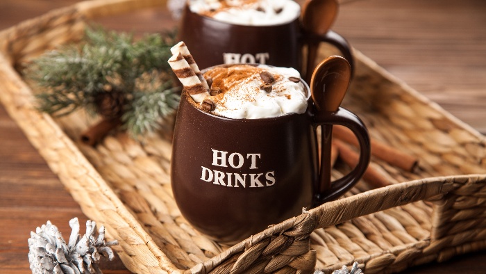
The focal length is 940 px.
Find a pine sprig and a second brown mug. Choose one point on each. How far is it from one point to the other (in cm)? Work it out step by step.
Pine sprig: at (109, 75), depth ~ 77.3 cm
Second brown mug: at (252, 42), depth ~ 69.1 cm
Difference in the image plane ~ 11.8 cm
Depth difference = 77.3 - 69.1 = 8.2 cm
Distance = sqrt(difference in the image plane**2 + depth difference**2) = sqrt(11.8**2 + 8.2**2) = 14.4 cm
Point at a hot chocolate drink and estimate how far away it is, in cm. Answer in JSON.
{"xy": [254, 91], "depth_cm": 59.5}
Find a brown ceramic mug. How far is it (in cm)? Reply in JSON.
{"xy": [253, 168], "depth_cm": 58.5}
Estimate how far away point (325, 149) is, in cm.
62.5
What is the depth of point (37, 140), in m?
0.75
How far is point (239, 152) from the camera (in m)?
0.58
